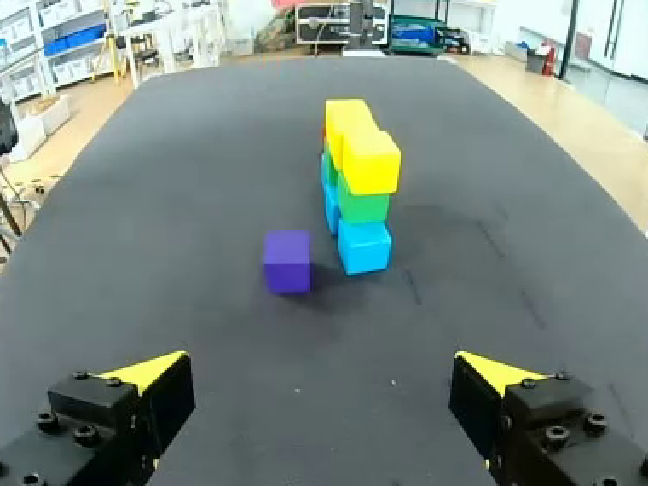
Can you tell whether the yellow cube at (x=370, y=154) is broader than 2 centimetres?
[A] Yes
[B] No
A

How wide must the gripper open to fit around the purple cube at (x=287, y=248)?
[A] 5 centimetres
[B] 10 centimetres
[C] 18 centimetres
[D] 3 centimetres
D

